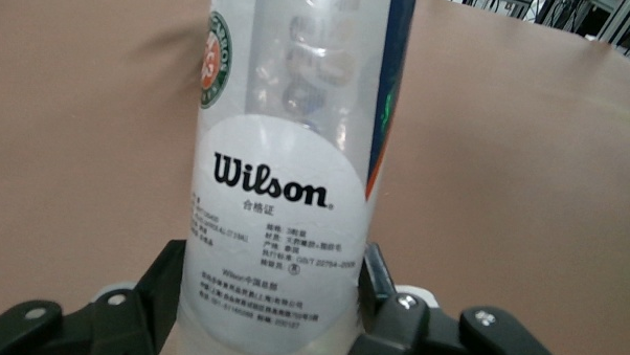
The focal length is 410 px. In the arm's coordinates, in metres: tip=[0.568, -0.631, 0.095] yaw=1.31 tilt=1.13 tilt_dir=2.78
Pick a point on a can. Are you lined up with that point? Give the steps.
Can: at (295, 138)
Going straight down, the gripper lands at: (272, 275)
Error right in the image ≈ -0.006 m (measured parallel to the ground, though from here the point appears right of the landing spot)
Error up in the image ≈ -0.017 m (measured parallel to the ground, though from here the point appears above the landing spot)
Image right, in the arm's axes = (cos(yaw), sin(yaw)) = (cos(1.31), sin(1.31)) = (0.258, 0.966)
Image up, in the arm's axes = (-sin(yaw), cos(yaw)) = (-0.966, 0.258)
Move = error right · image right + error up · image up = -0.006 · (0.258, 0.966) + (-0.017) · (-0.966, 0.258) = (0.015, -0.010) m
New position = tip + move = (0.568, -0.631) + (0.015, -0.010) = (0.583, -0.641) m
Length of the move = √(0.015² + (-0.010)²) = 0.018 m
Lined up (within 0.02 m)? 0.018 < 0.02, so yes
